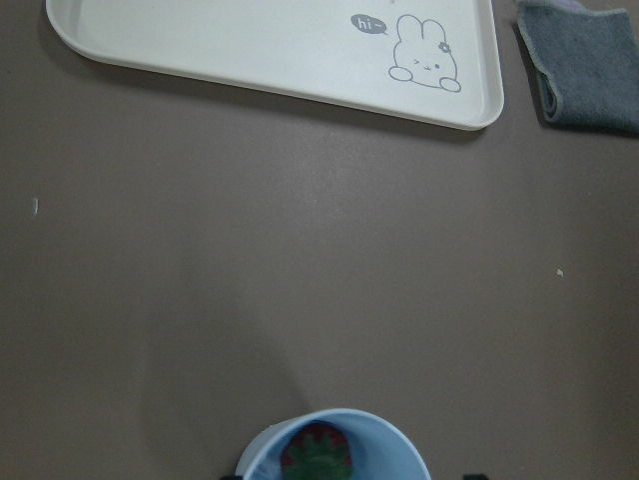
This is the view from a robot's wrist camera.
Which lies at the greater depth: the tiny red strawberry at 318,455 or the surface at 604,41?
the surface at 604,41
Camera-to-surface at 614,452 range?
30.3 centimetres
The surface at 217,395 is how far from the camera?
24.0 centimetres
Which is the more faraway one, the surface at 554,175 or the surface at 345,101?
the surface at 554,175
